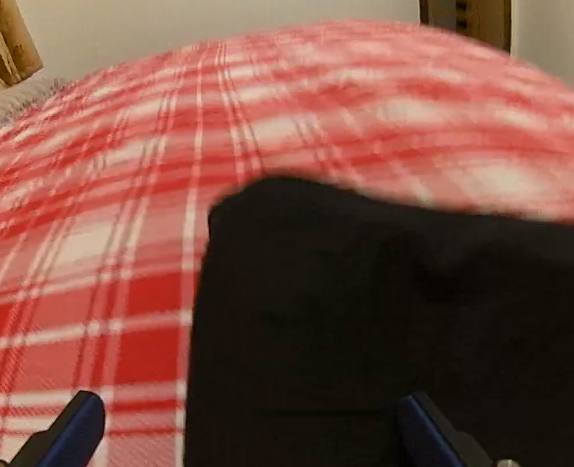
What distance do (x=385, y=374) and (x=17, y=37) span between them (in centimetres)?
197.4

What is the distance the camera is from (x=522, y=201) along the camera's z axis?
233 mm

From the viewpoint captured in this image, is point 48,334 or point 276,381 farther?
point 48,334

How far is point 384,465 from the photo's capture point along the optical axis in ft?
0.328

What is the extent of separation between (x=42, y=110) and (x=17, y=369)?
3.024 feet

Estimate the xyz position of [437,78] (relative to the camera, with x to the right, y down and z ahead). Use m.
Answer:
(0.244, -0.257, 0.500)

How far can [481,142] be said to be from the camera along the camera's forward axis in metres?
0.314

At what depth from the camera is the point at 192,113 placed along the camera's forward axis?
0.452 metres

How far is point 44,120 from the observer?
2.134ft

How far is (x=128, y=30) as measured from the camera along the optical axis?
148.1 cm

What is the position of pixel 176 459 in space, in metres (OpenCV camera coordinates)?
(-0.044, 0.091, 0.117)

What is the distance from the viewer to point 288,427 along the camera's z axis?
4.52 inches

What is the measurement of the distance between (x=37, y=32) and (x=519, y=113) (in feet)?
6.436

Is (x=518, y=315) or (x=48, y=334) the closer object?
(x=518, y=315)

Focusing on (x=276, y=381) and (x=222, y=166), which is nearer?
(x=276, y=381)

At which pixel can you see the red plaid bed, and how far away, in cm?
(85, 257), 22.2 cm

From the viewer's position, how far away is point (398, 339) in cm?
13.9

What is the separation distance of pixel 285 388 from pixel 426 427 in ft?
0.192

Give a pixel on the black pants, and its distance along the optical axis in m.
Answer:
[433,332], 0.141 m
